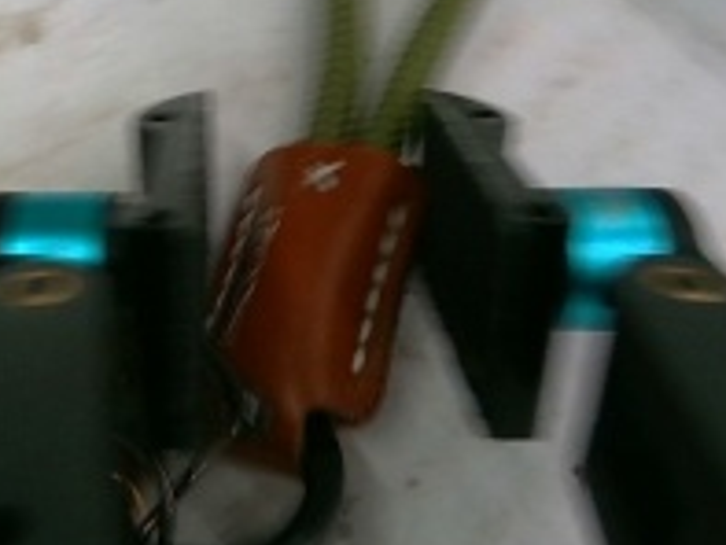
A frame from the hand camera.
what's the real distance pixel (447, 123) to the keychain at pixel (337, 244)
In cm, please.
1.9 centimeters
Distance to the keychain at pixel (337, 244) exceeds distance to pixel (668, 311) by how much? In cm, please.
2.4 centimeters
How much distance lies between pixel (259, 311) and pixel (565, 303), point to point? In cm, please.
3.3 centimeters
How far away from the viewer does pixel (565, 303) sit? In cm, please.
7.9 centimeters
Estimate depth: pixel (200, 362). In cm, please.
7.9 centimeters
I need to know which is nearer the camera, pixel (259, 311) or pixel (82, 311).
pixel (82, 311)
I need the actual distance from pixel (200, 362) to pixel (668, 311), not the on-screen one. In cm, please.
4.2 centimeters
